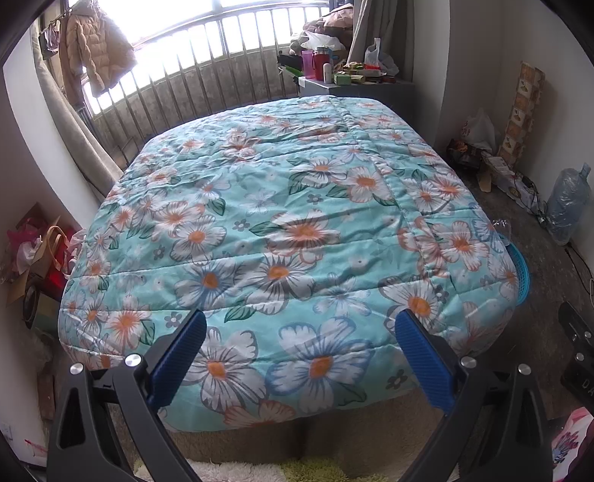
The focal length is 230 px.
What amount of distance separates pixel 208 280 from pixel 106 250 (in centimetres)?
19.0

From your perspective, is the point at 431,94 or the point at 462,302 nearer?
the point at 462,302

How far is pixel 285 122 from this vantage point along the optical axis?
0.402 metres

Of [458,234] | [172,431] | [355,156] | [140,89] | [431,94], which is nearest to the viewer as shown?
[172,431]

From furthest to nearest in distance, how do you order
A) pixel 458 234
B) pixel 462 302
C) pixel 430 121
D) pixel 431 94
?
pixel 430 121 → pixel 431 94 → pixel 458 234 → pixel 462 302

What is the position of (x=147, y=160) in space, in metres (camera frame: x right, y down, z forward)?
(-0.319, -0.174, 0.403)

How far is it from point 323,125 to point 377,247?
27.5 centimetres

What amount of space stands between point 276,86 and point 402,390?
2459mm

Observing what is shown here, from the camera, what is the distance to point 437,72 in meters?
0.851

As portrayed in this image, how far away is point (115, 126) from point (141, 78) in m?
0.571

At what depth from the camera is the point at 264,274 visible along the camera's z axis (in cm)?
20.0

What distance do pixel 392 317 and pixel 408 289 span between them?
0.105 feet

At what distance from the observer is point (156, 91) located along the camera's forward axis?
1562mm

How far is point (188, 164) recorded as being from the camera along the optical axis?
351mm

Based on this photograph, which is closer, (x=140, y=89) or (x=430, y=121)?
(x=430, y=121)

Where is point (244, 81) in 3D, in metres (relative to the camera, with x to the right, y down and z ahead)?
(-0.501, -1.535, 1.813)

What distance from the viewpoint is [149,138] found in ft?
6.147

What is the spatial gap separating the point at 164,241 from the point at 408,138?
1.361ft

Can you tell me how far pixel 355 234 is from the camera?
0.220 metres

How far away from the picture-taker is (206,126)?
1.495 feet

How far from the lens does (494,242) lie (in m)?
0.203

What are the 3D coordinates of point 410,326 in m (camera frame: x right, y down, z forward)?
(0.050, 0.037, 0.089)

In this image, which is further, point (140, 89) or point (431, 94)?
point (140, 89)
